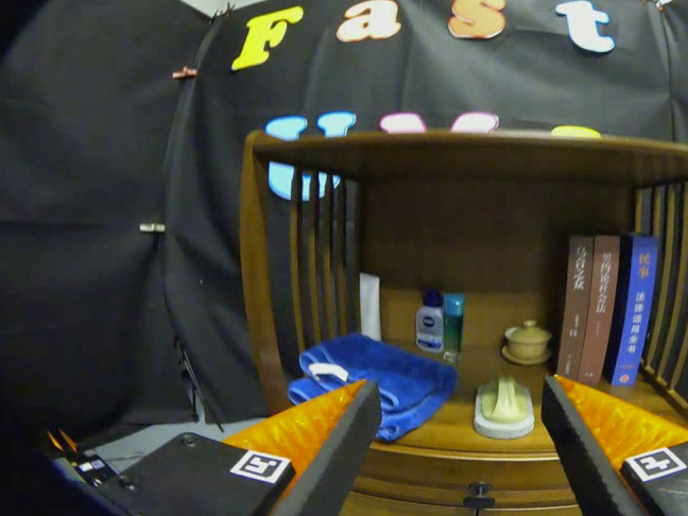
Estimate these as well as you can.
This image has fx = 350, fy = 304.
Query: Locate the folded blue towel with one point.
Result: 392,381
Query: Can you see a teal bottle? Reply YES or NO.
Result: YES
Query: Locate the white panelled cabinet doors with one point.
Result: I don't see the white panelled cabinet doors anywhere in the frame.
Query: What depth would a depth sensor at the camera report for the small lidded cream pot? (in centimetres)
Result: 50 cm
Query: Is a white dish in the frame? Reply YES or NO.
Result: YES
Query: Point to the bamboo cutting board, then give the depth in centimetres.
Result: I can't find the bamboo cutting board in this picture.
